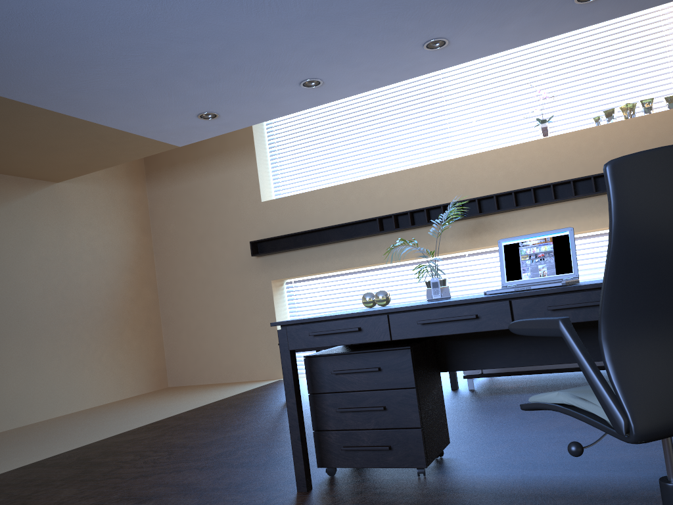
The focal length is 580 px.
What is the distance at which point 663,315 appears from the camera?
141cm

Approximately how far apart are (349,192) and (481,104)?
2.02 metres

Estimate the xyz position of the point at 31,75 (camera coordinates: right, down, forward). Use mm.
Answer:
(-2393, -1507, 4576)

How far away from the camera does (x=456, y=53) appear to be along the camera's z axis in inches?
205

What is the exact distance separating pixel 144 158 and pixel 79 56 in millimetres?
5094

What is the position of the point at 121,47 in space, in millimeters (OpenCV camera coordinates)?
(-1588, -1629, 4312)

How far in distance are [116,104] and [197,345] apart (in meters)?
4.41

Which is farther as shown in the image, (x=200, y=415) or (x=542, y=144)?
(x=542, y=144)

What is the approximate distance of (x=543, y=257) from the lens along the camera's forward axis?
297 centimetres

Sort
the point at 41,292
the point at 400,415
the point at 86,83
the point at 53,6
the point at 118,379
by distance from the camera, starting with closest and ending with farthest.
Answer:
the point at 400,415
the point at 53,6
the point at 86,83
the point at 41,292
the point at 118,379

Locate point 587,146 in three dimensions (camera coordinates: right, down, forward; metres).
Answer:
(2.82, -1.36, 6.54)

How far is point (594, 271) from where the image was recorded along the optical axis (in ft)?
22.5

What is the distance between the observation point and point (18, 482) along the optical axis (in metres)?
4.06

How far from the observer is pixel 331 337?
2934mm

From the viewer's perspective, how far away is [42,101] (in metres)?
5.09

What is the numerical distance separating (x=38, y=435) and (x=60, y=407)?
4.57 feet

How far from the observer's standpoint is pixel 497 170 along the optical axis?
6.96 m

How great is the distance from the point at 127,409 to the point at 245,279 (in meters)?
2.43

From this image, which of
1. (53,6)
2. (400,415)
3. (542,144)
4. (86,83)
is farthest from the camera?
(542,144)

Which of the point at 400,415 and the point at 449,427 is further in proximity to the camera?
the point at 449,427

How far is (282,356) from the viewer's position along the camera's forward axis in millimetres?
3075

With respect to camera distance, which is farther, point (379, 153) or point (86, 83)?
point (379, 153)

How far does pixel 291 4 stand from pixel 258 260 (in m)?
4.78
